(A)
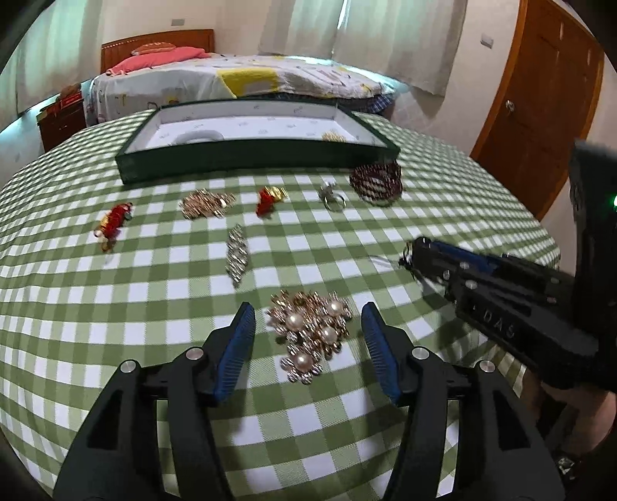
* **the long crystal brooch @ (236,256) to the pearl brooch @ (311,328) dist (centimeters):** 6.6
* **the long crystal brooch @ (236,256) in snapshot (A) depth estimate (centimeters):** 14.9
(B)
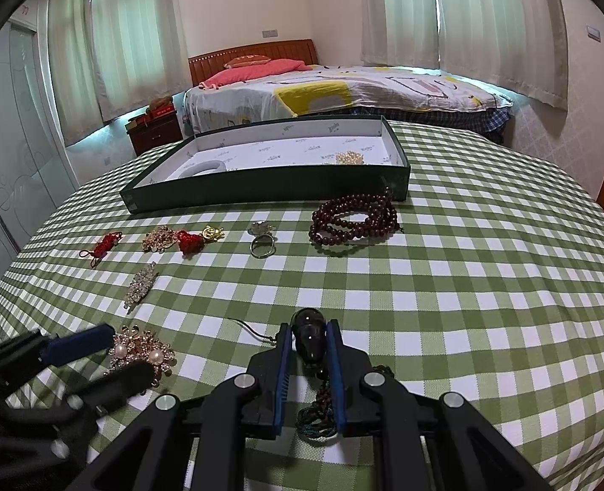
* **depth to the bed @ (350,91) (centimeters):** 61.6
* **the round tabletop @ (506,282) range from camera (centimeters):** 13.7
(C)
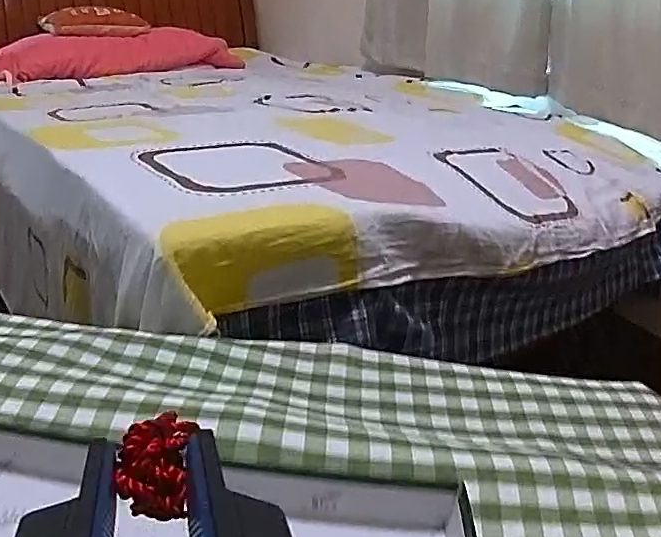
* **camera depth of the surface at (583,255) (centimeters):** 97.8
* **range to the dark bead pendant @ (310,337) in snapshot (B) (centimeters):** 10.8
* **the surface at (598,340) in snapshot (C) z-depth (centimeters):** 156.0
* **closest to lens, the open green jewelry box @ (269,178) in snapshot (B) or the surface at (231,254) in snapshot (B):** surface at (231,254) in snapshot (B)
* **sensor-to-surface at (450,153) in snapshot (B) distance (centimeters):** 31.3
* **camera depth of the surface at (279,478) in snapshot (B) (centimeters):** 7.4
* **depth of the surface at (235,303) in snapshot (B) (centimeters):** 15.5
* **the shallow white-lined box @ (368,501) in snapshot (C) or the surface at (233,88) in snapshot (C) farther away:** surface at (233,88) in snapshot (C)
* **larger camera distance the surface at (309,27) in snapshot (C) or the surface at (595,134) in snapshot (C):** surface at (309,27) in snapshot (C)
